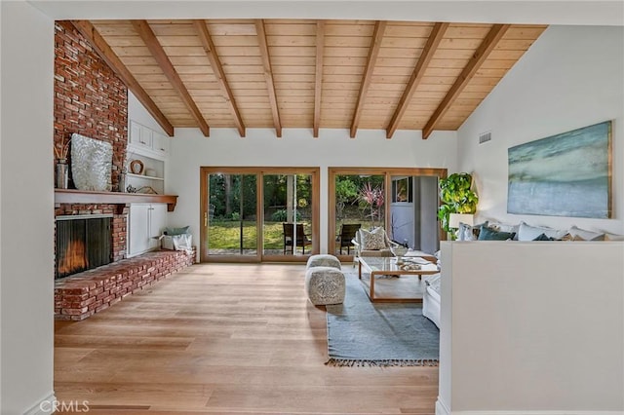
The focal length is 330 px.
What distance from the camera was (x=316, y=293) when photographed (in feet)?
13.1

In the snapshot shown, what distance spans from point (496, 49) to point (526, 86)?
0.66 meters

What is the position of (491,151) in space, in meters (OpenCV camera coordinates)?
(3.04, -0.95, 5.63)

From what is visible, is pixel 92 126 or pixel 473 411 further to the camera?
pixel 92 126

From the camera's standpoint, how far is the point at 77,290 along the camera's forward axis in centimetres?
354

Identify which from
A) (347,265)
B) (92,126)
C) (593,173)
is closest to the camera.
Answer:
(593,173)

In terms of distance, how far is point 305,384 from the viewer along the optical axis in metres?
2.29

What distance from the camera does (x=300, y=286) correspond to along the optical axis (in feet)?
16.3

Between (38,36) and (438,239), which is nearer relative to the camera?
(38,36)

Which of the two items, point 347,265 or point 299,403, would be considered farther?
point 347,265

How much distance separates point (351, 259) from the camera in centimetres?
694

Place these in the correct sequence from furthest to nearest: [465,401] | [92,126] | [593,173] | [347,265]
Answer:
[347,265] > [92,126] > [593,173] > [465,401]

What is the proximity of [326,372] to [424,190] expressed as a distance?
546 centimetres

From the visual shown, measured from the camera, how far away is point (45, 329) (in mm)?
1926

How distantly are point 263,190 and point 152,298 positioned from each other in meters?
3.22

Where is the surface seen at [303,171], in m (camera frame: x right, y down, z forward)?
(-0.17, -0.74, 6.93)

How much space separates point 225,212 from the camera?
22.7 feet

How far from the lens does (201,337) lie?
3.07 m

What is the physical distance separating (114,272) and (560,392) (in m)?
4.68

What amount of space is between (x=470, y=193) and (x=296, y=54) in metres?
3.88

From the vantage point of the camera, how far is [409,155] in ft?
22.7

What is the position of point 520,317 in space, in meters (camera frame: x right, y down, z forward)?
(1.12, 0.59, 1.79)

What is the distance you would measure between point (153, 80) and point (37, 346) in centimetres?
462
